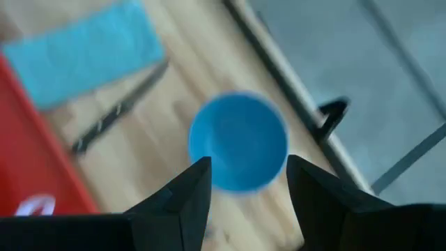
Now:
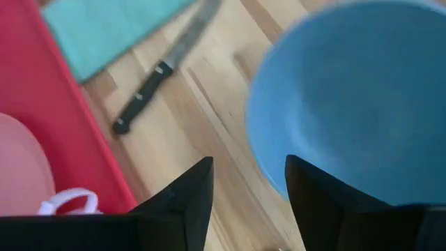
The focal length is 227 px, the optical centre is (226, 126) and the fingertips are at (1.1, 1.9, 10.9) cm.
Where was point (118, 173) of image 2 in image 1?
[80, 185]
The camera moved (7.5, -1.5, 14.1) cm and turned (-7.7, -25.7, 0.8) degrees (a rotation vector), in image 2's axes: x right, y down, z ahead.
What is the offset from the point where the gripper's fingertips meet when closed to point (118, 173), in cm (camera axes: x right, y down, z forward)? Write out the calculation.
In image 1: (80, 185)
Lens distortion: small
With the camera's turn undone = (80, 185) rotated by (7.7, 25.7, -0.8) degrees = (200, 148)
Disparity in x = 200 - 118 = 82 px
Pixels from centre = 200 - 226 = -26 px
Depth = (focal length * move right - pixels from centre * move ahead) / disparity = (227 * 7.5 - (-26) * 14.1) / 82 = (1702.5 - (-366.6)) / 82 = 2069.1 / 82 = 25.2 cm
Right of the camera = (x - centre x) * depth / focal length = (118 - 226) * 25.2 / 227 = -12.0 cm
Down from the camera = (y - centre y) * depth / focal length = (173 - 126) * 25.2 / 227 = 5.2 cm
From the fingertips = (right, down, depth) - fingertips = (-12.0, 5.2, 25.2) - (1.1, 1.9, 10.9) = (-13.1, 3.3, 14.3) cm
Between the fingers? no
